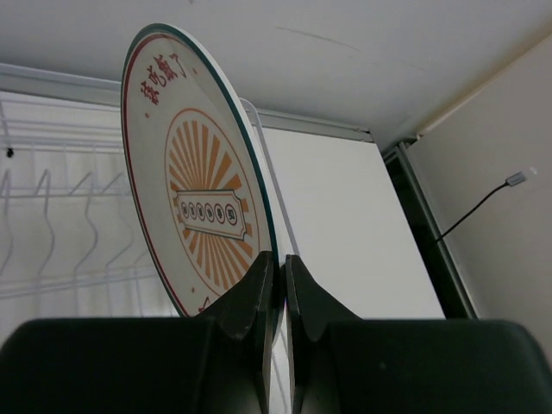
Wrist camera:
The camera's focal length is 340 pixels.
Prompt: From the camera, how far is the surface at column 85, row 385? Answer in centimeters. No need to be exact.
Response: About 3 centimeters.

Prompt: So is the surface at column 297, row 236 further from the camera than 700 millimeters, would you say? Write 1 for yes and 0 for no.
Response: 0

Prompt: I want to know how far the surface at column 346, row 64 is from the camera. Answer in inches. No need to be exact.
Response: Close to 25 inches.

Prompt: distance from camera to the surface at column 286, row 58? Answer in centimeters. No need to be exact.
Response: It's roughly 57 centimeters from the lens.

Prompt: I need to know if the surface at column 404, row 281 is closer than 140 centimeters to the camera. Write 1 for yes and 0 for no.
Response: 1

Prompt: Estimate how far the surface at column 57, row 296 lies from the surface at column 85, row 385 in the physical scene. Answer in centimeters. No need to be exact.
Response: They're about 39 centimeters apart.

